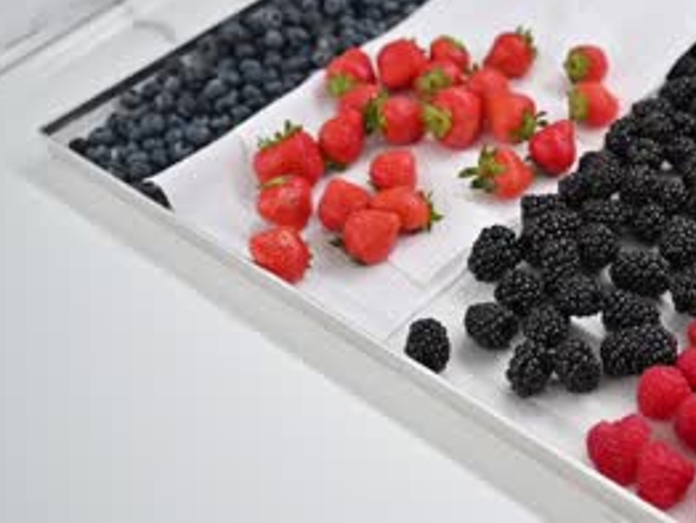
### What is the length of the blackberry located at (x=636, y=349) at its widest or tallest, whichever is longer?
~2.7 cm.

